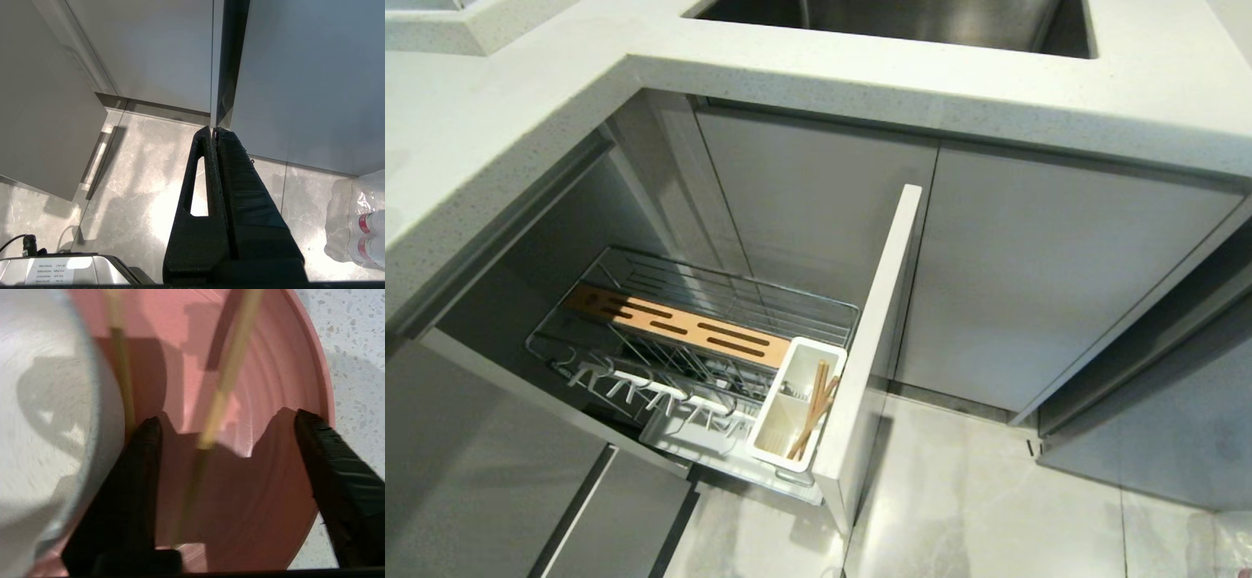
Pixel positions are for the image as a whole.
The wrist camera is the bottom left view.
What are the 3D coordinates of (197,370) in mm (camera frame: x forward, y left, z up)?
(135, -2, 32)

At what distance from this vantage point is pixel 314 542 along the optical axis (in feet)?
0.433

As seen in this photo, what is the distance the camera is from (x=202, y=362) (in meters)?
0.135

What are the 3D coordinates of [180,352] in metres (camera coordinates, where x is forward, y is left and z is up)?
(0.134, 0.006, 0.041)

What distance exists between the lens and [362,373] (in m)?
0.134

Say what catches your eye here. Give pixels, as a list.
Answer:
- pink bowl [271, 389]

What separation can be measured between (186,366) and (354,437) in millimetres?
96

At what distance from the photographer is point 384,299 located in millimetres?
135

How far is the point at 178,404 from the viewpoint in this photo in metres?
0.138

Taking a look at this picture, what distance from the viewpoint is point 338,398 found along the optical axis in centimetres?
13.4

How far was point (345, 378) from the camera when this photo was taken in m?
0.134

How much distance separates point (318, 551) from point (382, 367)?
104 mm

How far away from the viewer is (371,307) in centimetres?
13.5
